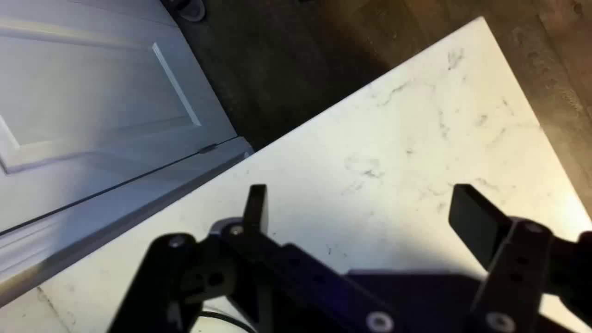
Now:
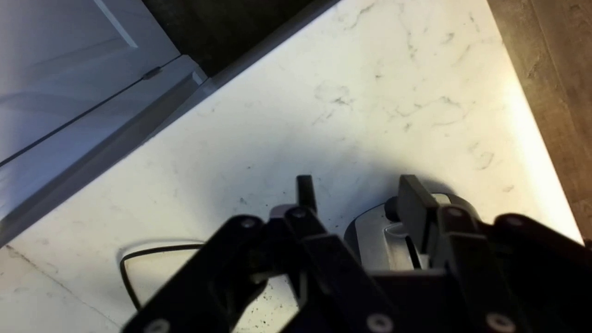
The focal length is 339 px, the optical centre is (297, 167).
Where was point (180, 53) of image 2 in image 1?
[237, 135]
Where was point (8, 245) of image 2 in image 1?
[39, 287]
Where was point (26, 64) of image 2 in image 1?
[104, 129]
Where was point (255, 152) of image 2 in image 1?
[282, 217]
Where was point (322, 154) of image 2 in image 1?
[349, 226]
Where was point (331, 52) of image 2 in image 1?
[364, 126]
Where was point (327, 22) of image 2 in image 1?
[360, 99]
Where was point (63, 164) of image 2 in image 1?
[110, 218]
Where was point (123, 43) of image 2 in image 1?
[188, 121]
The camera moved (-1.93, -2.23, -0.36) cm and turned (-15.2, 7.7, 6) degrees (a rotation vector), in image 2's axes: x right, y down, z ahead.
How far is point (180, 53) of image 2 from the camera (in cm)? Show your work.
In image 1: (237, 135)
Lens distortion: small
Corrected for the turn = (237, 135) rotated by (15.2, -7.7, -6) degrees = (175, 47)
Disparity in y = 47 − 53 = -6 px, too small to triangulate
Estimated depth ≈ 120.4 cm
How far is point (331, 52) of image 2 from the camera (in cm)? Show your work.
In image 1: (364, 126)
Lens distortion: small
Corrected for the turn = (364, 126) rotated by (15.2, -7.7, -6) degrees = (311, 26)
Disparity in y = 26 − 52 = -26 px
Pixels from centre = 26 − 167 = -141 px
Depth = (focal length × move down − pixels from centre × move ahead) ÷ disparity = (339 × (-2.23) − (-141) × (-0.36)) ÷ (-26) = (-755.97 − 50.76) ÷ (-26) = -806.73 ÷ (-26) = 31.0 cm
